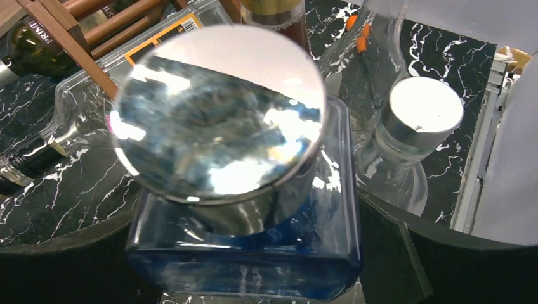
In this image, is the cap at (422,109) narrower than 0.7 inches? no
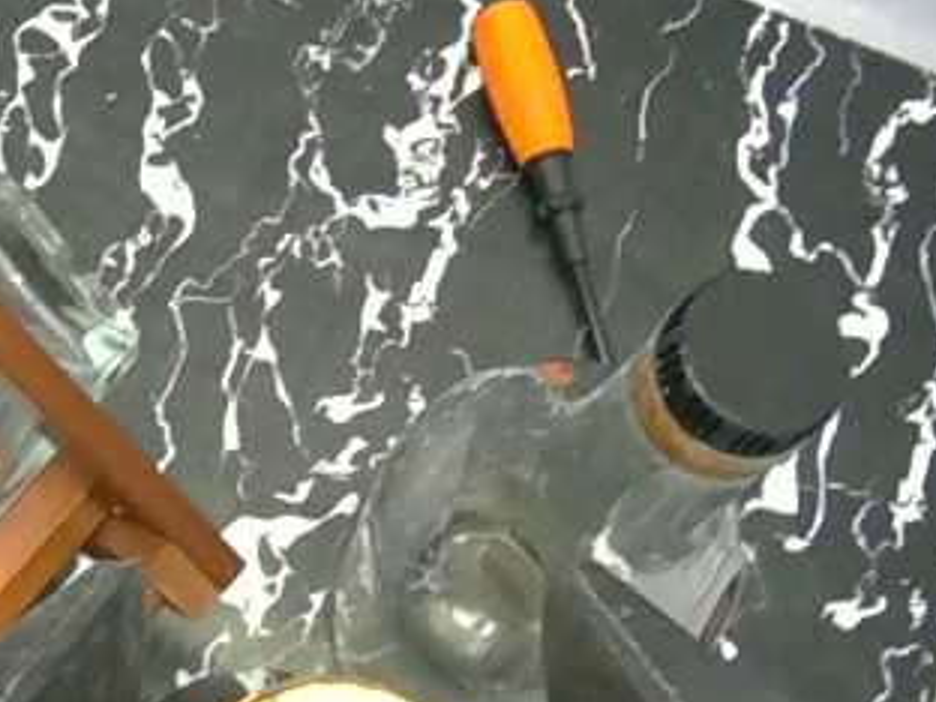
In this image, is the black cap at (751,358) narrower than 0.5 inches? no
